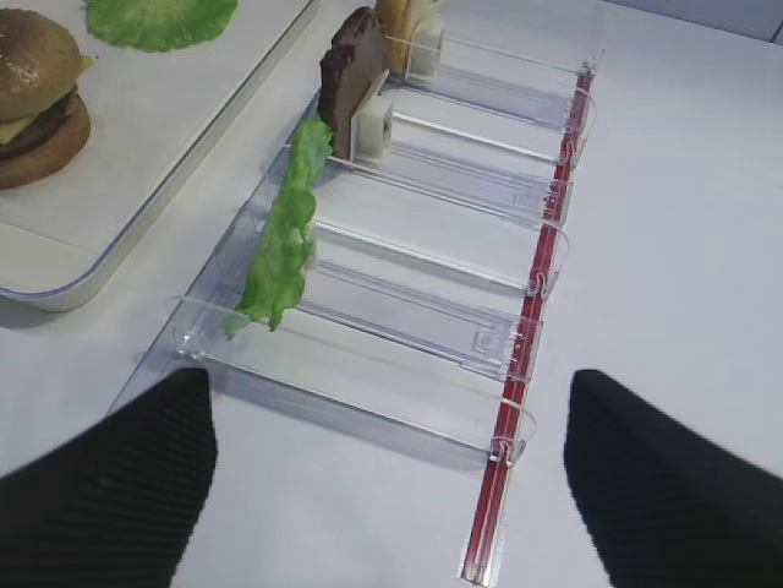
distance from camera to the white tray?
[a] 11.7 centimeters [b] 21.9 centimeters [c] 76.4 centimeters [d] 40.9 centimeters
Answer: d
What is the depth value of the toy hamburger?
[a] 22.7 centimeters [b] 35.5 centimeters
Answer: b
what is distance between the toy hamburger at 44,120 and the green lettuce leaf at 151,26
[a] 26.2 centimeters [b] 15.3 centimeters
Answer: b
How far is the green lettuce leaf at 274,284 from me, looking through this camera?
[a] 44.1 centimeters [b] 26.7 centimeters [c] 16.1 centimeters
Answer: b
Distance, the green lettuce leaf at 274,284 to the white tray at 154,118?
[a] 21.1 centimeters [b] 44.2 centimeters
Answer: a
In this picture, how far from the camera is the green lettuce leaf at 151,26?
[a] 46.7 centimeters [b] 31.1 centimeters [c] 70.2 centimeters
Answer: a
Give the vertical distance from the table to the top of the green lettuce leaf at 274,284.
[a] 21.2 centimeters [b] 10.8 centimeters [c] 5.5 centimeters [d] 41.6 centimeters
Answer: b
